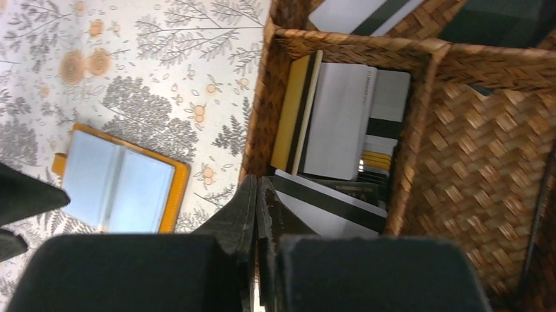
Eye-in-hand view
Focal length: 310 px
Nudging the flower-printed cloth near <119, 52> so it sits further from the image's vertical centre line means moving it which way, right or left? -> Left.
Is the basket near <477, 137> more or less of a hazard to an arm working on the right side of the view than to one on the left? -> More.
